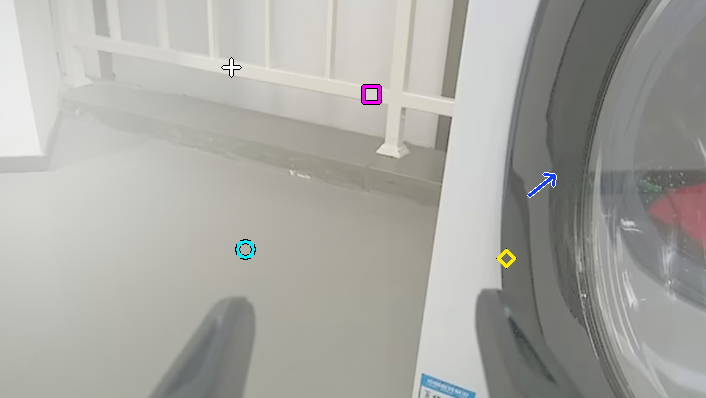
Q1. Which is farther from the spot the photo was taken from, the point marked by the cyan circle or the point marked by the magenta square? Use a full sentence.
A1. Measured from the camera, the farther of the point marked by the cyan circle and the point marked by the magenta square is the point marked by the magenta square.

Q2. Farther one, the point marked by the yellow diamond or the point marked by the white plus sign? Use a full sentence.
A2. Ranking the point marked by the yellow diamond and the point marked by the white plus sign by depth, the farther comes out as the point marked by the white plus sign.

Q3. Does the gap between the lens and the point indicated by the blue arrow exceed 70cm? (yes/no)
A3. no

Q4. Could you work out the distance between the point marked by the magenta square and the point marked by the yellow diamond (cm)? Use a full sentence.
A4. The straight-line distance between the point marked by the magenta square and the point marked by the yellow diamond is 83.7cm.

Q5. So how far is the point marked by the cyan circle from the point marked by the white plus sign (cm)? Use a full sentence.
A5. In the real scene, the point marked by the cyan circle and the point marked by the white plus sign are separated by 52.0cm, point to point.

